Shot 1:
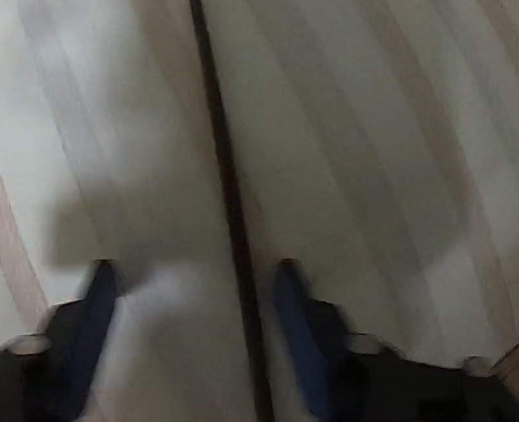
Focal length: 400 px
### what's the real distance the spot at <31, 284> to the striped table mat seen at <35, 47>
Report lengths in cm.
9.6

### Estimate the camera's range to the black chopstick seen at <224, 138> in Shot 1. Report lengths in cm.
13.8

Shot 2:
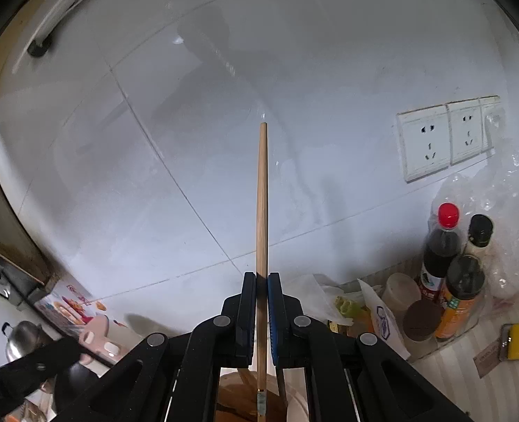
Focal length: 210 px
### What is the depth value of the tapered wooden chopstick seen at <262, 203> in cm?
13.7

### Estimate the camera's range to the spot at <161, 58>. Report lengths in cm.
16.0

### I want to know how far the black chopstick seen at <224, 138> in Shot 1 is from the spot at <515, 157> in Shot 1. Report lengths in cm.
13.4

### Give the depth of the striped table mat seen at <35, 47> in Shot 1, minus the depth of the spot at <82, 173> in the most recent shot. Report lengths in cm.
-9.0

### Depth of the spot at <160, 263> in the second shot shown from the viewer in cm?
30.7

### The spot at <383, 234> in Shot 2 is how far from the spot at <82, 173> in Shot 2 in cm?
44.0

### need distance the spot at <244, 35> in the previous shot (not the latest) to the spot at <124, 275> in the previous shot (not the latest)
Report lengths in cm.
10.1

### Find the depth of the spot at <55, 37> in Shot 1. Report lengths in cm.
13.4

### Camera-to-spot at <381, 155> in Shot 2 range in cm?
21.6

